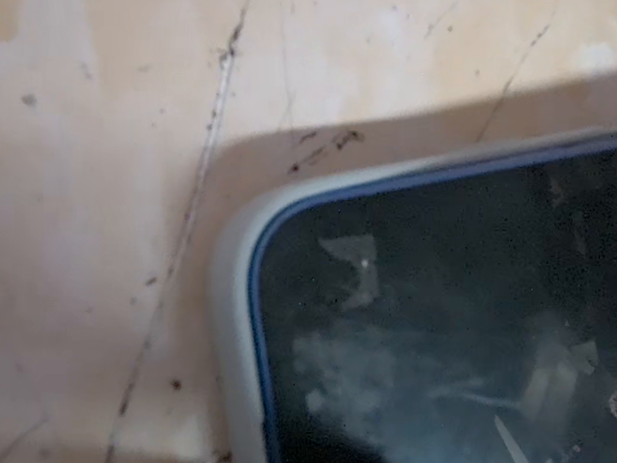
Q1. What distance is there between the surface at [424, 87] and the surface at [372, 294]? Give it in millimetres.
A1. about 44 mm

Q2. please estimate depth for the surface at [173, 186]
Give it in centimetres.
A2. about 9.7 cm

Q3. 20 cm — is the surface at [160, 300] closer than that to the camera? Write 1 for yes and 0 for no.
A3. 1

